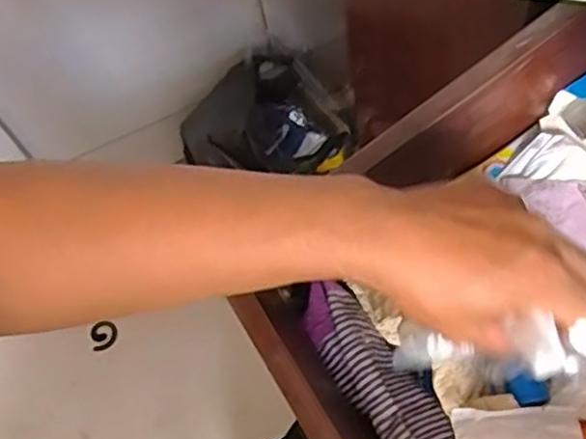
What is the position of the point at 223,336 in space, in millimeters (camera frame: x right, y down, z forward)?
(-101, 172, 1012)

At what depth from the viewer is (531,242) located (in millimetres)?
300

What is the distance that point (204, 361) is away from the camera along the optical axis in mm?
998

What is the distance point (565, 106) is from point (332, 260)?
244mm

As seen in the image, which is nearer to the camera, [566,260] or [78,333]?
[566,260]

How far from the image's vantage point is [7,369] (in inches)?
38.92

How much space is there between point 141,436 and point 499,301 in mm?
752

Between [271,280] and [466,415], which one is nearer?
[271,280]

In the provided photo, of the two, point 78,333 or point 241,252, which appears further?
point 78,333

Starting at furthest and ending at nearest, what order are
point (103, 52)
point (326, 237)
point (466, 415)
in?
point (103, 52) → point (466, 415) → point (326, 237)

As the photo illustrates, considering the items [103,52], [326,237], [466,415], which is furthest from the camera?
[103,52]

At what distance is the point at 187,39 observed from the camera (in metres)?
0.948

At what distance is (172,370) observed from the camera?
1.000 m

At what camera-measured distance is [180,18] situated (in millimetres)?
925

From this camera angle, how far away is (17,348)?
3.296ft

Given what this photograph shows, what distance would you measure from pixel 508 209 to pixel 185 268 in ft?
0.489

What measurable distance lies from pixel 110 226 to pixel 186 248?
0.106 feet

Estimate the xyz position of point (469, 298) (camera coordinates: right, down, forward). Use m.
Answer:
(0.080, 0.036, 0.303)

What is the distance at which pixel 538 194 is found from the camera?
1.429ft

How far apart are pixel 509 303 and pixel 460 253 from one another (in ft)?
0.127

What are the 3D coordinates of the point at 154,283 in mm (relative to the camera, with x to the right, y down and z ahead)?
(-62, 29, 317)

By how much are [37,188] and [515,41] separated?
0.265 metres

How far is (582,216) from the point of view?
42.2cm
